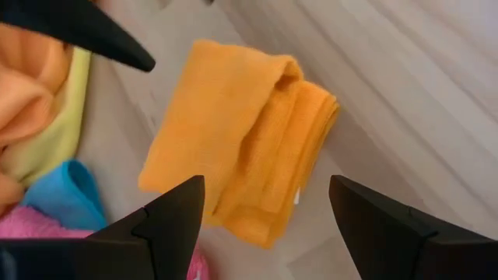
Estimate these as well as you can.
Is it the pink microfiber towel seen at (25, 224) or the orange towel seen at (33, 55) that's closer to the gripper fingers? Answer in a sentence.
Answer:
It's the pink microfiber towel.
